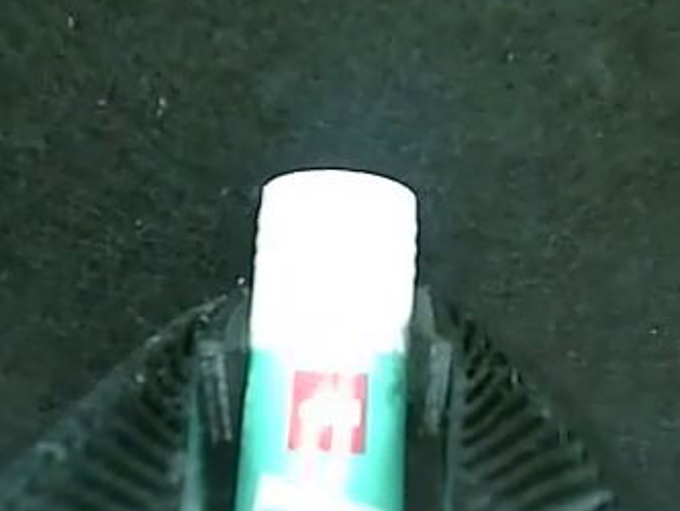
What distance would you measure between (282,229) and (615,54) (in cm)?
6.2

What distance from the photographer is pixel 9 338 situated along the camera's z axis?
15.1 cm

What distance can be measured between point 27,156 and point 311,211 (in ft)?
0.168

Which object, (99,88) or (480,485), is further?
(99,88)

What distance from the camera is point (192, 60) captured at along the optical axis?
0.142m

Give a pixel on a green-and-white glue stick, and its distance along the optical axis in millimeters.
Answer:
(329, 411), 116 millimeters

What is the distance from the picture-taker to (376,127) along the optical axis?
0.478 feet

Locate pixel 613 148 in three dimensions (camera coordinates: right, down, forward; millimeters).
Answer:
(44, -17, 148)

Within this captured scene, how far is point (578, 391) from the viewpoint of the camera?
15.8cm

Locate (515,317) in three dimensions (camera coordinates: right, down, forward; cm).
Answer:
(2.9, 1.0, 15.5)

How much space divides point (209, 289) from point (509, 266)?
0.049m

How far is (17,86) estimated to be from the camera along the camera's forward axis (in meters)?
0.141

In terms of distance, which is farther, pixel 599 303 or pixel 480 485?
pixel 599 303

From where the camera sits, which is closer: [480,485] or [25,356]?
[480,485]

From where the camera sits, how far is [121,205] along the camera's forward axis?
0.481 ft

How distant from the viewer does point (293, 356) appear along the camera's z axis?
0.118 metres

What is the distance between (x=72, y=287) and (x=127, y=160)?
0.073 feet

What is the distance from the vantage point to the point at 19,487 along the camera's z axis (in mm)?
94
